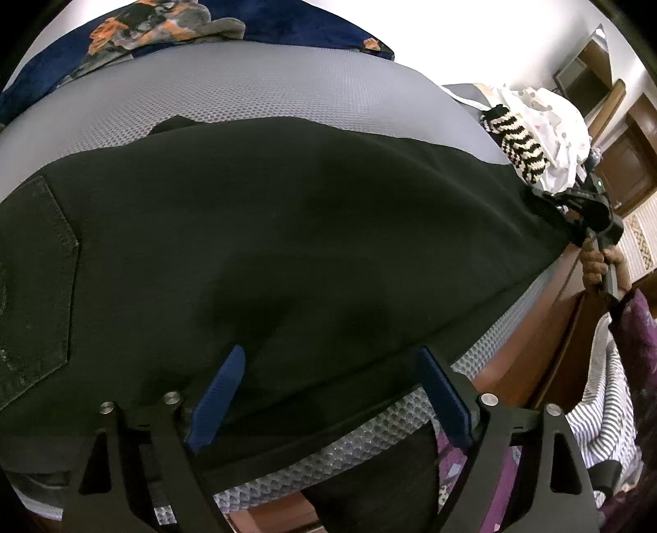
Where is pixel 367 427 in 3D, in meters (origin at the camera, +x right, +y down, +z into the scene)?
(0.019, 0.076, 0.111)

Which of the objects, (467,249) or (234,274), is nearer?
(234,274)

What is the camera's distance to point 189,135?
4.92 inches

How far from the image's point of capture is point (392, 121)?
261mm

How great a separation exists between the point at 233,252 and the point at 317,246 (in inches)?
1.81

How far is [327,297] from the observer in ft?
0.423

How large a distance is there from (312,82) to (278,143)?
0.632ft

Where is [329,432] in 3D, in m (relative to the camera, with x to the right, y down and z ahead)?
(0.000, 0.073, 0.103)

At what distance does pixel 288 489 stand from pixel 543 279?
0.351m

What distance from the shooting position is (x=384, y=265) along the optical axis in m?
0.149

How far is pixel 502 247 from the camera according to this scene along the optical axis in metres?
0.211

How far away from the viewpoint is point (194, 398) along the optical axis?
6.7 cm

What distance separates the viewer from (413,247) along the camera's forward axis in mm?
163

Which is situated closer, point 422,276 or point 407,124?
point 422,276

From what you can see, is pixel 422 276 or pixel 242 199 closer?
pixel 242 199

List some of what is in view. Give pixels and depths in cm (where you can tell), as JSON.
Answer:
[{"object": "black-and-cream striped knit", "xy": [519, 143], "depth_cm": 50.1}, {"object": "dark blue patterned blanket", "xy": [172, 29]}, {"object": "grey mesh mattress", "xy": [255, 90]}]

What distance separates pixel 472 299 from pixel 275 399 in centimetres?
15.0

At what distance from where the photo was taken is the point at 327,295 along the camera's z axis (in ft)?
0.423
